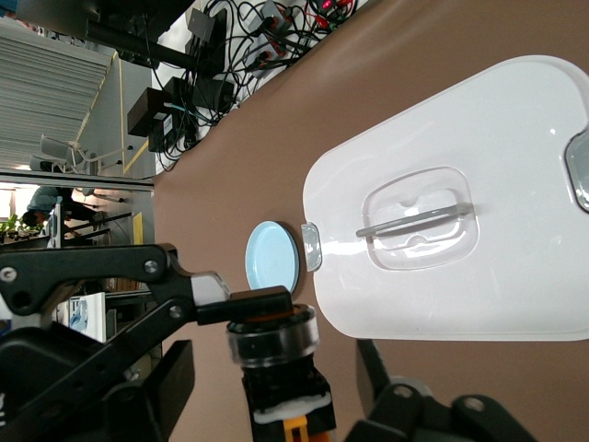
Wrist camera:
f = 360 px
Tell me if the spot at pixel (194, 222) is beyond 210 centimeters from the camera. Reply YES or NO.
NO
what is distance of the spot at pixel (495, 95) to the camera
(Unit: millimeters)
308 millimeters from the camera.
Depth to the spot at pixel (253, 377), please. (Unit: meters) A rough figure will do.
Approximately 0.16 meters.
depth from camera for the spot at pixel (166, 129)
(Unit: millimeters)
1188 millimeters, roughly.
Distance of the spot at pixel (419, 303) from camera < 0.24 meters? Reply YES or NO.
NO
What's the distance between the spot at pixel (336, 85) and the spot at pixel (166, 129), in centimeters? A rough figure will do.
Somewhere around 74 centimeters.
